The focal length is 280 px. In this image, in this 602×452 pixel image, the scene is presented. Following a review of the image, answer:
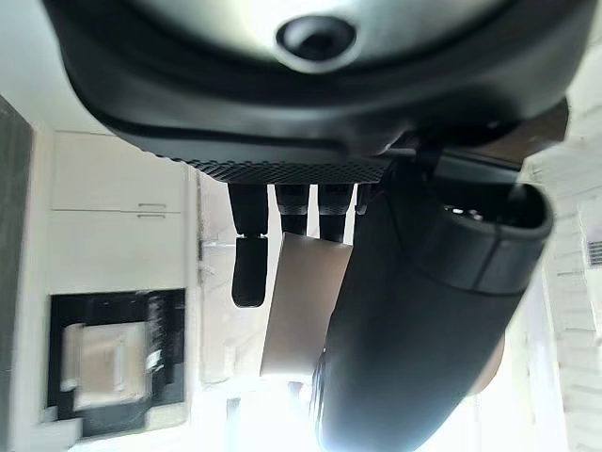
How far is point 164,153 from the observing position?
0.066 meters

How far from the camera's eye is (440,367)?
7.0 cm

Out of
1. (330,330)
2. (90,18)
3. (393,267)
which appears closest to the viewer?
(90,18)

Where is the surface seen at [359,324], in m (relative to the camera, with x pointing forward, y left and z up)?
(0.077, -0.012, -0.024)

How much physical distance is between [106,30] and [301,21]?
0.031m

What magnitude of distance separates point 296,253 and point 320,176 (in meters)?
0.046

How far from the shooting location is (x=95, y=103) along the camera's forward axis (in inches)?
2.14

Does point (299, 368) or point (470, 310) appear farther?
point (299, 368)

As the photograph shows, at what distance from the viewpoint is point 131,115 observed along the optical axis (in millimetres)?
55

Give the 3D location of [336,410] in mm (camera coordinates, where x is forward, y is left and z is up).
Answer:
(81, -6, -49)

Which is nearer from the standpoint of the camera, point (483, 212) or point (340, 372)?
point (483, 212)

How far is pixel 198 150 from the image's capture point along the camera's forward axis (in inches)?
2.54

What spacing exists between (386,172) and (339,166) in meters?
0.014

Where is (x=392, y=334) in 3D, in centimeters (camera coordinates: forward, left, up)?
(7.1, -1.9, -2.4)

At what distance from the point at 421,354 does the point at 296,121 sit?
6.1cm

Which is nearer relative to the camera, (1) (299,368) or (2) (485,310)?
(2) (485,310)

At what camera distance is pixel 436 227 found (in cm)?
5.6

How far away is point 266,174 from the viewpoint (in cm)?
8.4

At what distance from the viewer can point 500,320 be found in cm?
6.3

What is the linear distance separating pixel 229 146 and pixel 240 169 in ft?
0.056

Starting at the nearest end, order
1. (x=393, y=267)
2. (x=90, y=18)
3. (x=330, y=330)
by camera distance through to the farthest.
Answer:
(x=90, y=18)
(x=393, y=267)
(x=330, y=330)

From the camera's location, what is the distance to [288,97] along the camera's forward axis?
0.167 ft
